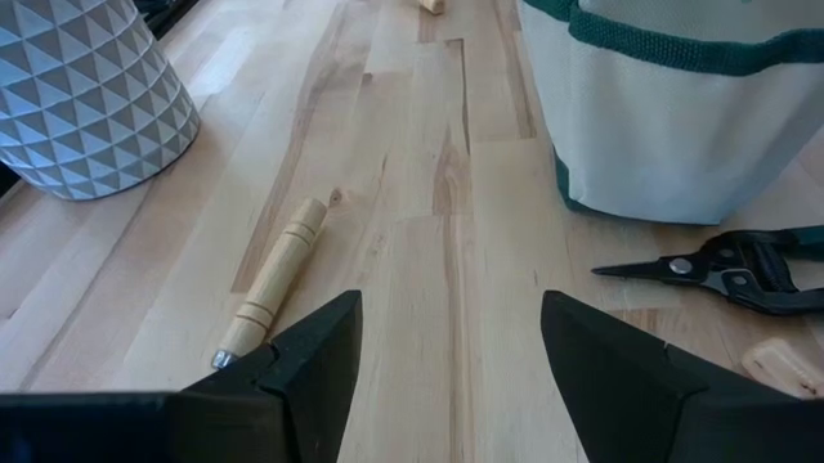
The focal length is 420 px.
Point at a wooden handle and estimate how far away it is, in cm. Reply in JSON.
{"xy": [255, 314], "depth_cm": 19.4}
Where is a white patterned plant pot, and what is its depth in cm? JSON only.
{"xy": [98, 115], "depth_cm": 26.4}
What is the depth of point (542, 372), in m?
0.171
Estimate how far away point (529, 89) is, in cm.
30.5
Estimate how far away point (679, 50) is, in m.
0.127
